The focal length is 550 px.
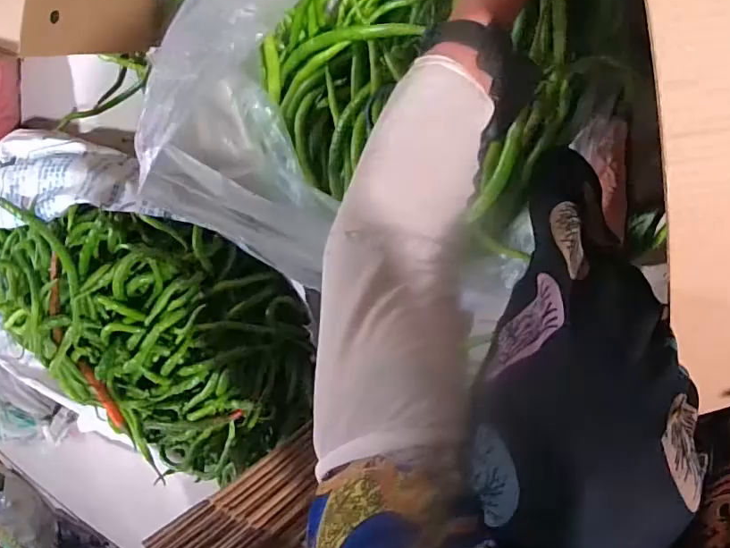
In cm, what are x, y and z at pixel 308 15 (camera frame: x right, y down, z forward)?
(-6.6, -26.9, 53.4)

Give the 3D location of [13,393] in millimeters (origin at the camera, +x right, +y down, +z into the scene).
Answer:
(-727, 285, 953)

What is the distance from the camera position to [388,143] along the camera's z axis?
307 mm

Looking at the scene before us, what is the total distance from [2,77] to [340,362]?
0.847 metres

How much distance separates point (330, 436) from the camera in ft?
0.828

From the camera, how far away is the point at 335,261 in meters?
0.299

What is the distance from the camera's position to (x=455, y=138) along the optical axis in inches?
12.30

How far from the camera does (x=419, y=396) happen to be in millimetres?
242

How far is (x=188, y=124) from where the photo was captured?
2.112 ft

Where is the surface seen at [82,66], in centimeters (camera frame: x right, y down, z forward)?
(-47.6, -30.7, 76.8)

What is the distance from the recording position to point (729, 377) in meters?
0.266

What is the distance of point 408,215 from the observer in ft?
0.997

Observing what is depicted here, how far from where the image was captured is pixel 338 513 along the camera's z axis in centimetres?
21.8
